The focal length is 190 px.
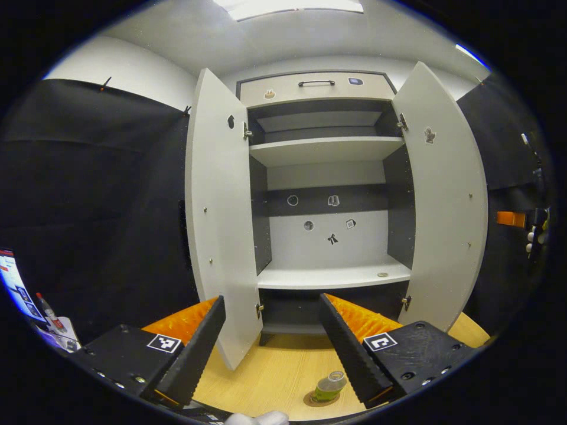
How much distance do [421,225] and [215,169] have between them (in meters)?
0.502

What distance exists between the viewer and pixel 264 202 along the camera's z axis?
69.0cm

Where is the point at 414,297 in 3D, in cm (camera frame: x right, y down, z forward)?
(36.3, 25.9, 37.1)

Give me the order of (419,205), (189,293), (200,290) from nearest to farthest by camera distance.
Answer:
(200,290), (419,205), (189,293)

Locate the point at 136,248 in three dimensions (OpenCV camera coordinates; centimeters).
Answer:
(-72.4, 20.1, 71.4)

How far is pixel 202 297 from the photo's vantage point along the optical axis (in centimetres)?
25.3

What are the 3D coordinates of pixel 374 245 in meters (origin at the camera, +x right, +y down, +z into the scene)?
(0.369, 0.148, 0.689)

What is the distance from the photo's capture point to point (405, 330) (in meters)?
0.067

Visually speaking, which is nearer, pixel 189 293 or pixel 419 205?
pixel 419 205

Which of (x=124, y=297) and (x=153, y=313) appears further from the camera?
(x=153, y=313)

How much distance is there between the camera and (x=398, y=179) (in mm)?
532

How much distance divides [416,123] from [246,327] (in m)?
0.706

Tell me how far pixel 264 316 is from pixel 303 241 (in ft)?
1.171

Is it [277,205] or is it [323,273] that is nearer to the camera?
[323,273]

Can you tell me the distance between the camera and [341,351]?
3.21 inches

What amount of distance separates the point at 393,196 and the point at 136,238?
3.759ft

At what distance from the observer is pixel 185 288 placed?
3.194ft

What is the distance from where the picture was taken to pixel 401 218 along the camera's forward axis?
0.536m

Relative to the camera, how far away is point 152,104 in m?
0.710

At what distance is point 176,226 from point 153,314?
2.021 feet

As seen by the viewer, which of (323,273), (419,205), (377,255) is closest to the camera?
(419,205)

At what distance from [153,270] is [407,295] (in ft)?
3.697

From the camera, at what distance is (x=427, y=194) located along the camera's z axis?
35.0 cm
